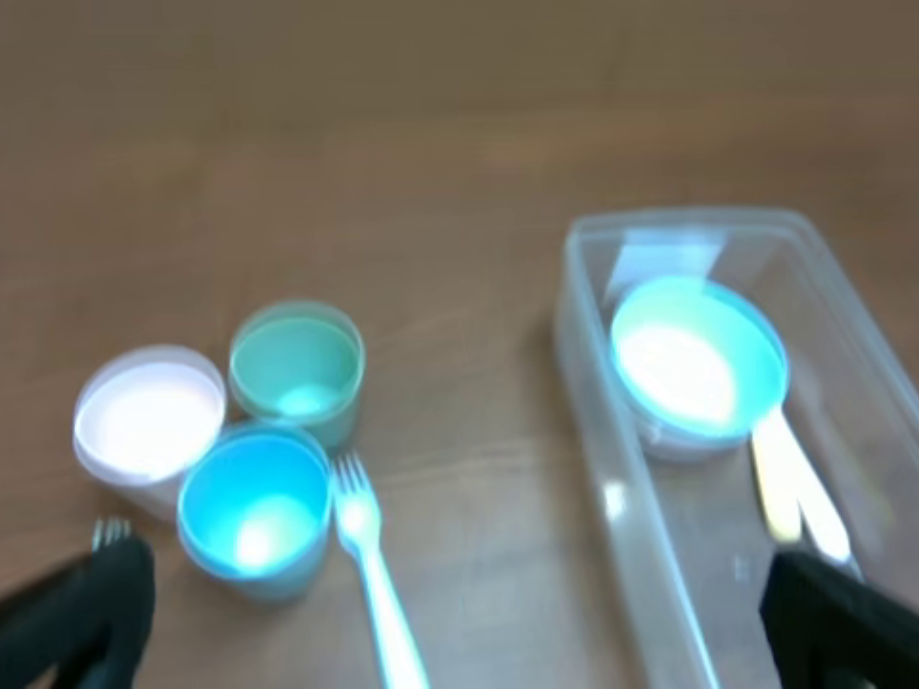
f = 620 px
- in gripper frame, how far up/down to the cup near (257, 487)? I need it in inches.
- down: 6.6 in
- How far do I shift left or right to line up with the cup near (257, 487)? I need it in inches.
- left: 4.8 in
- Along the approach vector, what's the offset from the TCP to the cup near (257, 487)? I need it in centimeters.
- 22.6 cm
